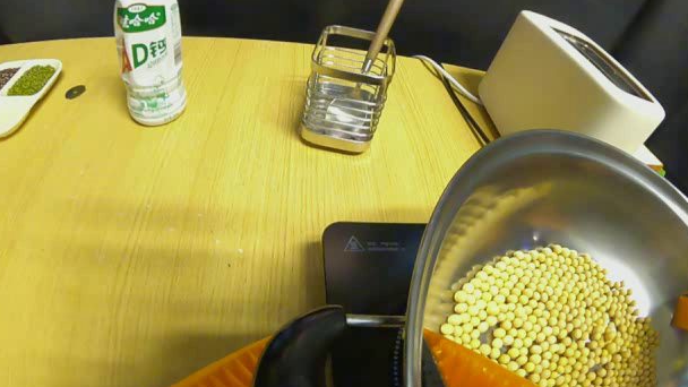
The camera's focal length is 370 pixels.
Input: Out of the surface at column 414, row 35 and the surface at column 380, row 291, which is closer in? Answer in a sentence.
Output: It's the surface at column 380, row 291.
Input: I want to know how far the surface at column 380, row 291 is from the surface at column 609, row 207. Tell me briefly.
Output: Around 7.0 in.
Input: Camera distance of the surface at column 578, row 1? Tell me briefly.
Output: 20.9 in.
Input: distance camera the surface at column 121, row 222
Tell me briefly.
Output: Close to 10.3 in.
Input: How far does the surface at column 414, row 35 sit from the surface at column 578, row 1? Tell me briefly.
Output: About 15.3 in.
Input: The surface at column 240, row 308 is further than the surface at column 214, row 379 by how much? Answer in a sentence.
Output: Depth difference is 5.9 in.
